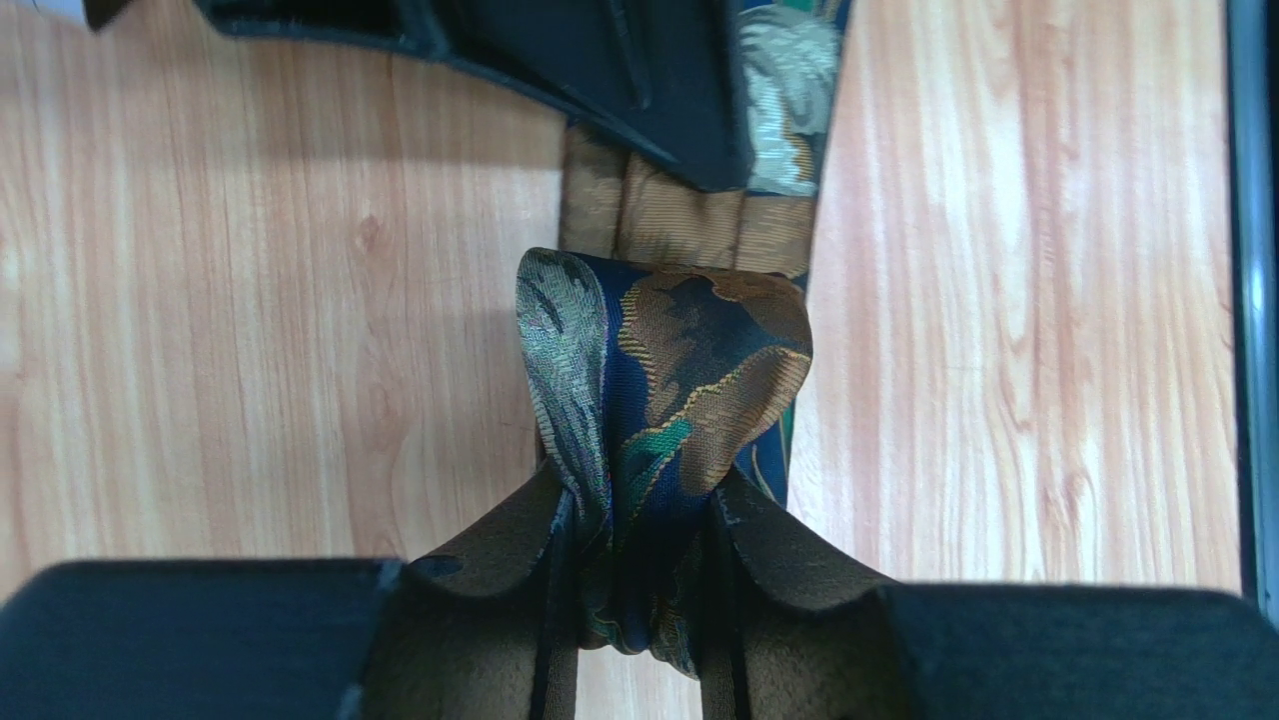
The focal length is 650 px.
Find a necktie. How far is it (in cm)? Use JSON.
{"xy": [663, 321], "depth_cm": 10.8}
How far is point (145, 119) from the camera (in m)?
0.17
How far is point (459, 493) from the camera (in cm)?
18.0
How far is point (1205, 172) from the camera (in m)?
0.20
